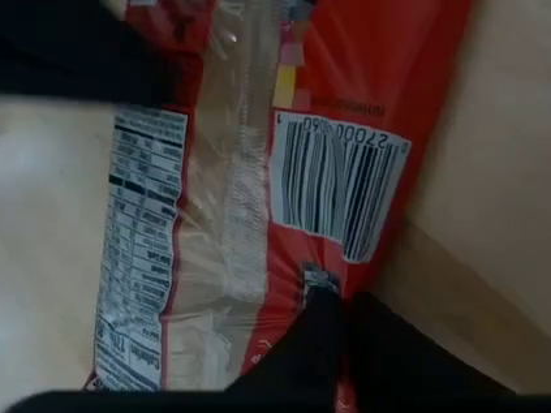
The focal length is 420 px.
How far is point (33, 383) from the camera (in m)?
0.162
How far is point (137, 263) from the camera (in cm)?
12.6
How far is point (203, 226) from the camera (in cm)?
11.4
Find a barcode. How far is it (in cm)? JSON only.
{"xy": [338, 160], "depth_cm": 9.0}
